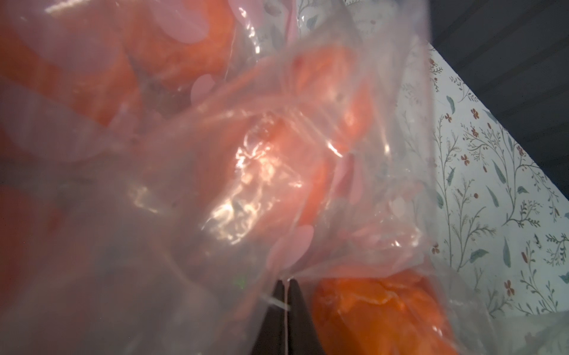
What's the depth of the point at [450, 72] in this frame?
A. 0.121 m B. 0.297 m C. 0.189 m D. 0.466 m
B
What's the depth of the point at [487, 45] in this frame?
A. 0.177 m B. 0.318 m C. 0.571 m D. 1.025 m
B
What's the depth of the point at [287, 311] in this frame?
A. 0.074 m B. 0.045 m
A
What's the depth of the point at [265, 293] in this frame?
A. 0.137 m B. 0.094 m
B
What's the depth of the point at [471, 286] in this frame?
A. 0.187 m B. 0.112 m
A
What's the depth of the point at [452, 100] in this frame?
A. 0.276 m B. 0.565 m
A
